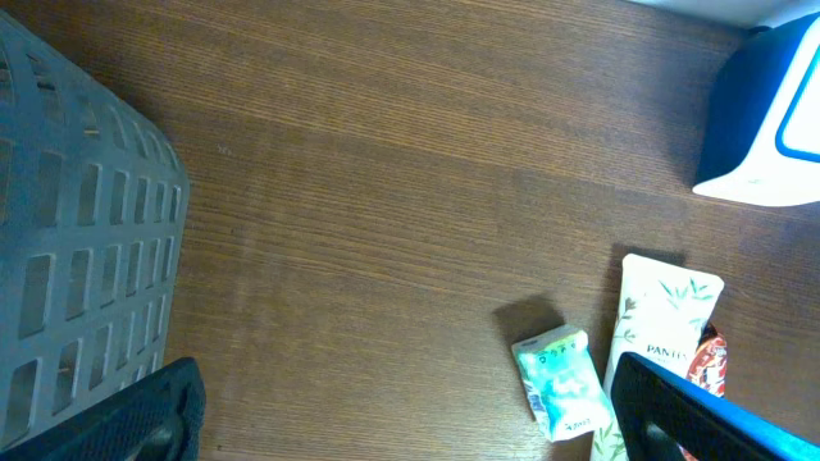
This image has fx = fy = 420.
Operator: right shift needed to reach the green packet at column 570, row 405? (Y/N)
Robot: Y
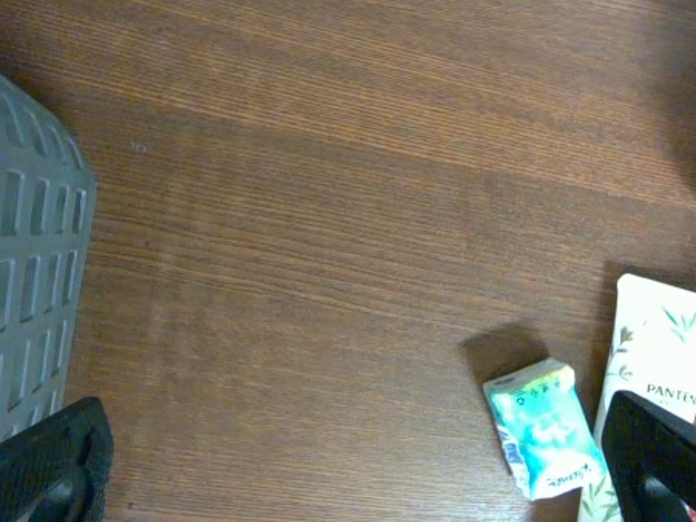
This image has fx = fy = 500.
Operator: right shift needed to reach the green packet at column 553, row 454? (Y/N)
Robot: Y
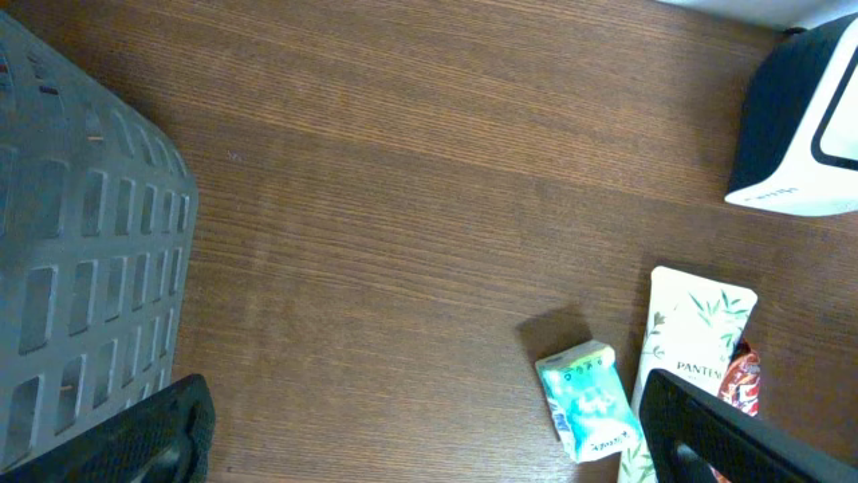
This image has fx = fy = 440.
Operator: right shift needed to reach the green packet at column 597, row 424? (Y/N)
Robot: Y
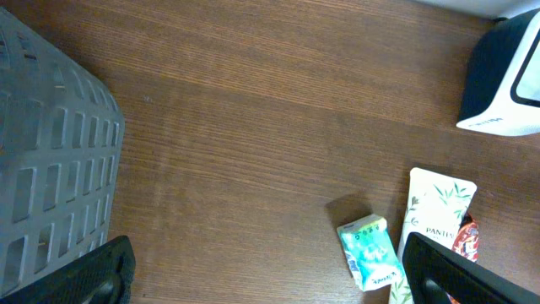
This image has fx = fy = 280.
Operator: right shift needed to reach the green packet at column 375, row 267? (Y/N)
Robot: Y
